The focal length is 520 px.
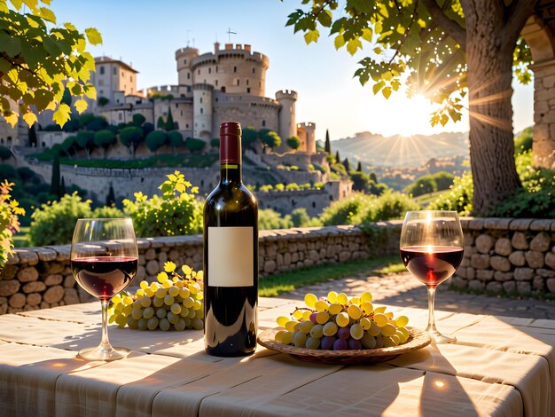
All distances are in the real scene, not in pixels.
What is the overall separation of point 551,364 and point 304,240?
649 centimetres

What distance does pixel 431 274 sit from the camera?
1.26 m

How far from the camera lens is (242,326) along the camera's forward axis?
1.05m

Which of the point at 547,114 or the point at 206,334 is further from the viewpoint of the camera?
the point at 547,114

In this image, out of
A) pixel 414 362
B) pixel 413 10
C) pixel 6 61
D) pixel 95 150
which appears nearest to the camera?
pixel 414 362

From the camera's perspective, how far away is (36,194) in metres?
48.4

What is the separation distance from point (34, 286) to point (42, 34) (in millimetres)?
2451

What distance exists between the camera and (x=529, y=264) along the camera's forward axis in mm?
5441

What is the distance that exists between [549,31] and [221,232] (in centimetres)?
830

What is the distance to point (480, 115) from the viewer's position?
579 cm

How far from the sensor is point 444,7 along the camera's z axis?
5742mm

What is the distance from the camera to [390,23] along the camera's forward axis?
4805 millimetres

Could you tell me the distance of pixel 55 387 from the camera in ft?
3.06

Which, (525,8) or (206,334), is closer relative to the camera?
(206,334)

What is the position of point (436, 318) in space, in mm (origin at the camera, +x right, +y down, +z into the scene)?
(457, 315, 1489)

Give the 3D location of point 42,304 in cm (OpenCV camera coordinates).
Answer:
(-196, 80, 433)

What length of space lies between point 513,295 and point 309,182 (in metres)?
43.2

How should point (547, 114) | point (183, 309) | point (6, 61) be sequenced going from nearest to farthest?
point (183, 309) → point (6, 61) → point (547, 114)

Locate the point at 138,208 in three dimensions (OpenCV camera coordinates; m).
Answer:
(-1.68, 0.01, 6.29)

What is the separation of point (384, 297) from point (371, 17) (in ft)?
9.40

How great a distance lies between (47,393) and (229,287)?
381 millimetres

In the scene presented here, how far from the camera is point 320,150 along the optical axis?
208 feet

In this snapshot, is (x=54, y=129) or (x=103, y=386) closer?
(x=103, y=386)
